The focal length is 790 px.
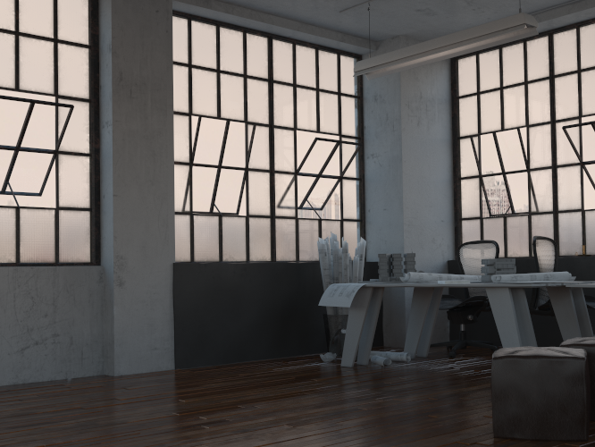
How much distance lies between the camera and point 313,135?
75.1ft

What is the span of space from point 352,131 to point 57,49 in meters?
3.27

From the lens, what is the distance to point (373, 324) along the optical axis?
661 centimetres

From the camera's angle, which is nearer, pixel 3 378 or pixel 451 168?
pixel 3 378

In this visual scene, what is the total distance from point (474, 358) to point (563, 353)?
3.42 metres

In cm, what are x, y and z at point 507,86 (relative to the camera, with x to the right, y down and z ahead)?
(219, -144, 820)

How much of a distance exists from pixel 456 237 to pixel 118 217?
384cm

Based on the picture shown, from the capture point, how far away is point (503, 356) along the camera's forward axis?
3684 millimetres

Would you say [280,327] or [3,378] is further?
[280,327]

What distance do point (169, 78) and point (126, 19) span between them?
58 cm

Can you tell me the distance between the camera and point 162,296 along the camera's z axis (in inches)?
265

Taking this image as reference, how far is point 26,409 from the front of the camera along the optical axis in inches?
194

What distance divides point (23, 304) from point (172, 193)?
59.2 inches

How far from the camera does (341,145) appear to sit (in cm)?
809

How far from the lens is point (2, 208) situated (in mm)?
6220

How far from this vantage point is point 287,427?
4.11m

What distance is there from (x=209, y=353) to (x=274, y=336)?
0.72 metres

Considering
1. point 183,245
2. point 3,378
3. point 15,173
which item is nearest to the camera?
point 3,378

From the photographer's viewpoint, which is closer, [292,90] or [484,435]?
[484,435]

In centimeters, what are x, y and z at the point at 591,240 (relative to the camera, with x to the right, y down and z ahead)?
(281, 17, 740)

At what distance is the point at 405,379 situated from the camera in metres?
5.76

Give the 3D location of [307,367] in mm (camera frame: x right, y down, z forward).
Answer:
(88, 1215, 6647)

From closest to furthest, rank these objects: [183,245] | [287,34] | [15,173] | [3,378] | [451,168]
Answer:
[3,378]
[15,173]
[183,245]
[287,34]
[451,168]
